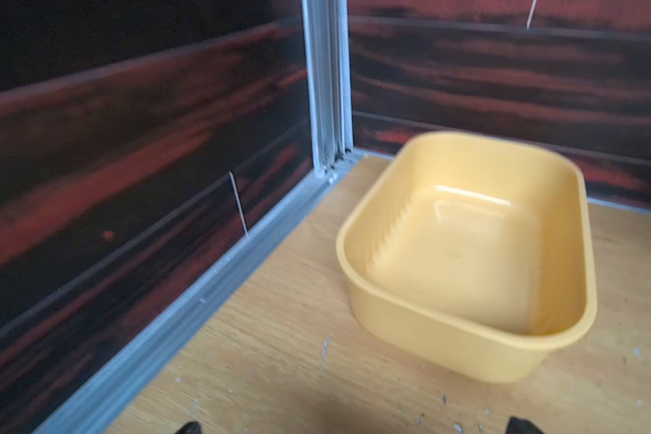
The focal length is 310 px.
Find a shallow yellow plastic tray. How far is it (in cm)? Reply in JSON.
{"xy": [464, 247], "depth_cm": 31.8}
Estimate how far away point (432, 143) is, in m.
0.35
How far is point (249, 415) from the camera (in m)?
0.20
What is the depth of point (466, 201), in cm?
37.4
